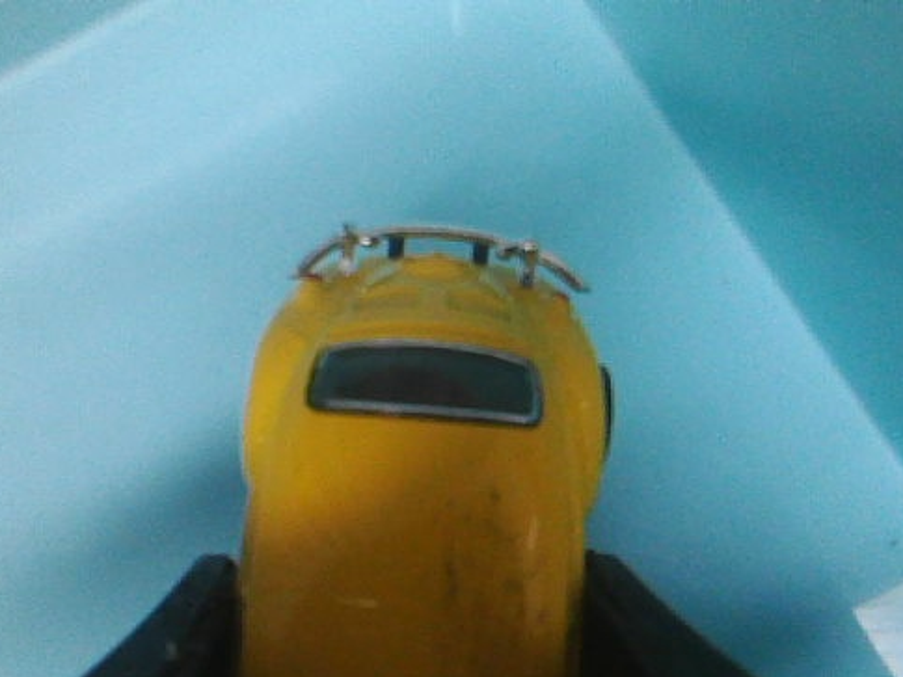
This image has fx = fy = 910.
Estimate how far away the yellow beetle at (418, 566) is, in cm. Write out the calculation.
Actual size ~ 3.6 cm
Opposite edges: (243, 552), (583, 580)
Size in the image = sqrt((583 - 243)**2 + (580 - 552)**2) = 341 px
Distance = focal length * actual size / size in the image = 910 * 3.6 / 341 = 9.6 cm
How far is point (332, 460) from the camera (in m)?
0.094
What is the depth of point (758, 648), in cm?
16.2
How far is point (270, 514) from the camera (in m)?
0.096
